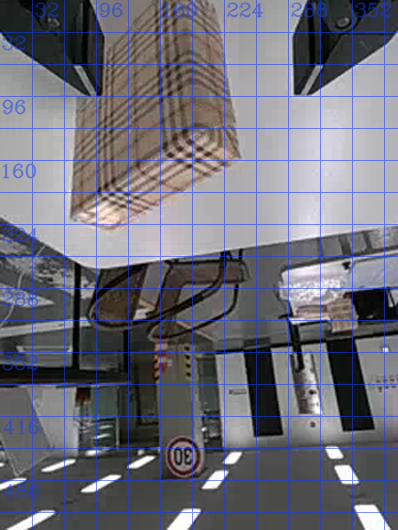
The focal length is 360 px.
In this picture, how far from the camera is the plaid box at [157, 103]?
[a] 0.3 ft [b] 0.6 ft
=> [b] 0.6 ft
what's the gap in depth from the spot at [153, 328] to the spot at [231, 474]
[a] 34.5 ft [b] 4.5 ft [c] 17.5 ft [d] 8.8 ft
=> [c] 17.5 ft
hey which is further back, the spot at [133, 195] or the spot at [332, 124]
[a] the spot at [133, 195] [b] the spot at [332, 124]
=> [b] the spot at [332, 124]
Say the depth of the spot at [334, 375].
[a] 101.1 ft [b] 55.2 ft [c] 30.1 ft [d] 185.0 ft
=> [c] 30.1 ft
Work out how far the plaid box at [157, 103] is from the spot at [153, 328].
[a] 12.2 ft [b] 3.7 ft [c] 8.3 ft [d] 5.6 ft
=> [d] 5.6 ft
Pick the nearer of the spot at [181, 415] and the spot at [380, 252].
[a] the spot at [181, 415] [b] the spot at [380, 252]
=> [b] the spot at [380, 252]
